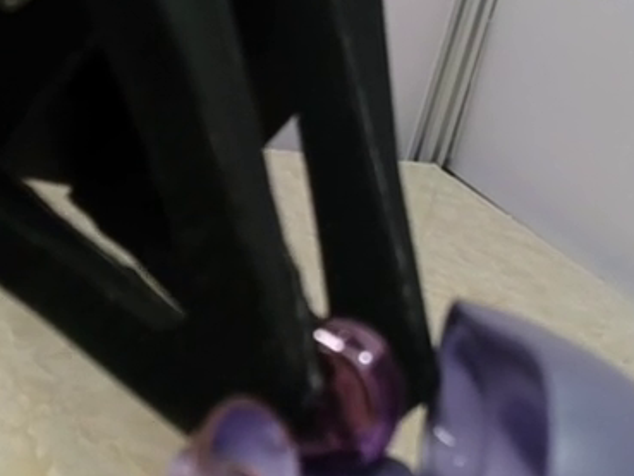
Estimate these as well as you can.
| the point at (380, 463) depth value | 103 millimetres |
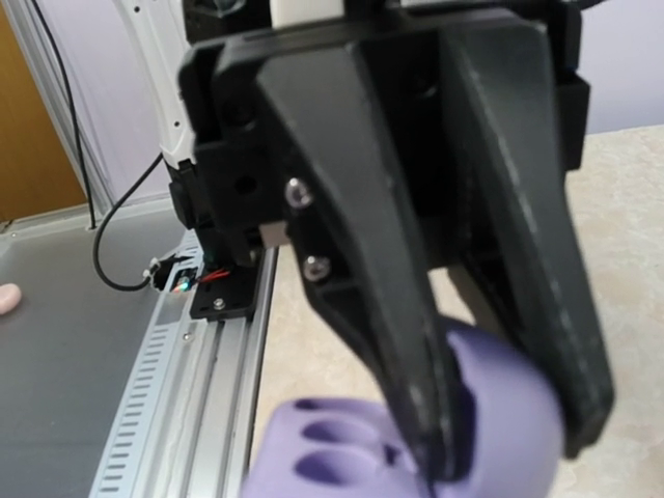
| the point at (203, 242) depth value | 571 millimetres |
